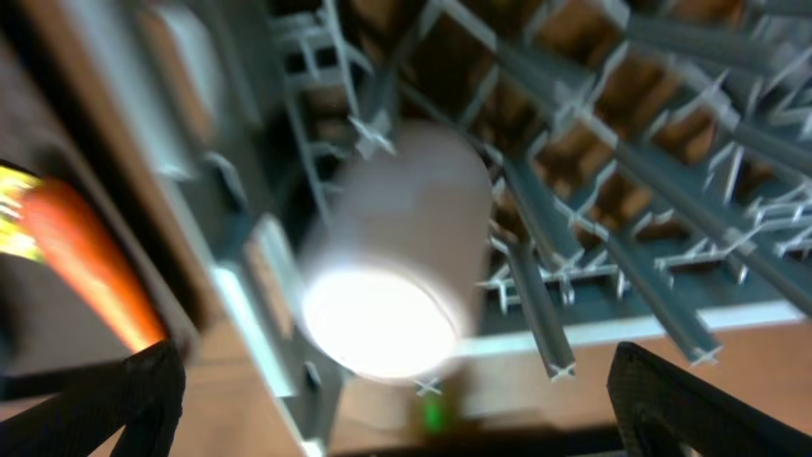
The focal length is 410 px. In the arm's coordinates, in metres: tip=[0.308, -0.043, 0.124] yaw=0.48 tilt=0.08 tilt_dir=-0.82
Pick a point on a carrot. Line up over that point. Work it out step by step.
Carrot: pixel (60, 221)
Going straight down, the gripper lands at: (400, 299)
Offset right in the image ≈ -0.170 m
Offset up in the image ≈ -0.022 m (as if seen from straight overhead; perspective puts the point's pixel above the landing spot)
Image right, in the arm's axes = (cos(yaw), sin(yaw)) = (cos(0.48), sin(0.48)) = (0.887, 0.462)
Image up, in the arm's axes = (-sin(yaw), cos(yaw)) = (-0.462, 0.887)
Move = offset right · image right + offset up · image up = -0.170 · (0.887, 0.462) + (-0.022) · (-0.462, 0.887) = (-0.141, -0.098) m
New position = tip + move = (0.308, -0.043) + (-0.141, -0.098) = (0.167, -0.141) m
Length of the move = √((-0.141)² + (-0.098)²) = 0.172 m
Lined up already (within 0.02 m)? 0.172 ≥ 0.02, so no
